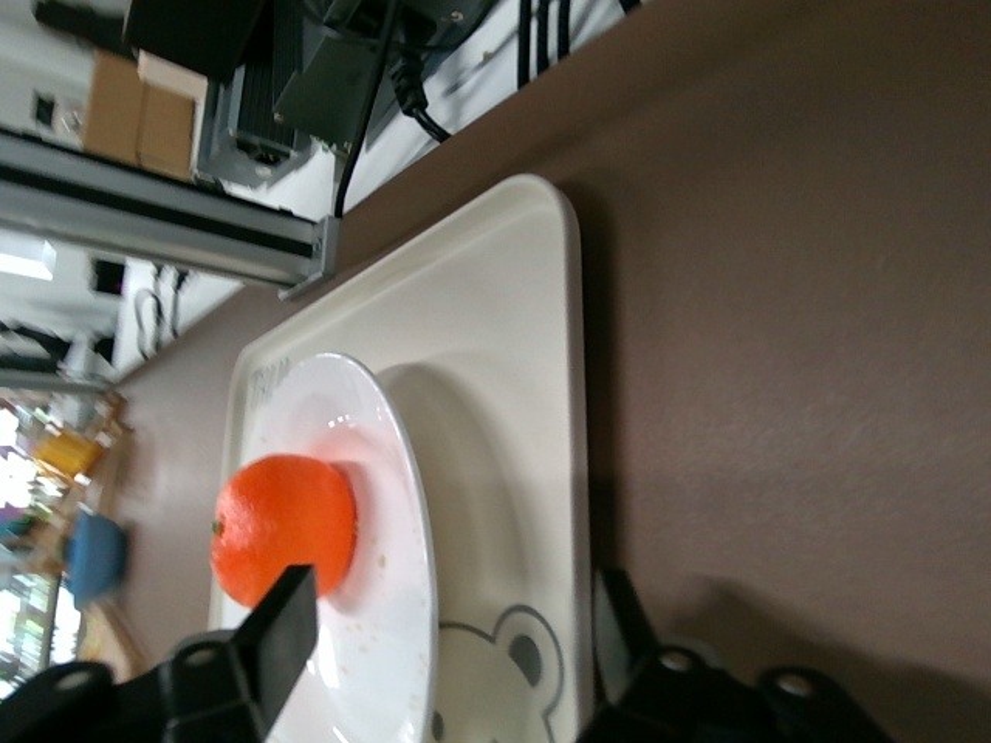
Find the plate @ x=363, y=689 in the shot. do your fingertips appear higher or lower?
higher

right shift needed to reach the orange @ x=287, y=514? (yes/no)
no

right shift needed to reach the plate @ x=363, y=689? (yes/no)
no

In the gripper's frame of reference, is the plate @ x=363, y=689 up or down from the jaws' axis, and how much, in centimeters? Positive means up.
-7.4

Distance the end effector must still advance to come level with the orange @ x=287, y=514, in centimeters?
7.3

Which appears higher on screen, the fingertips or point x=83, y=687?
the fingertips

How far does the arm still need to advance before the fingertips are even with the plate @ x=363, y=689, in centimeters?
6.5

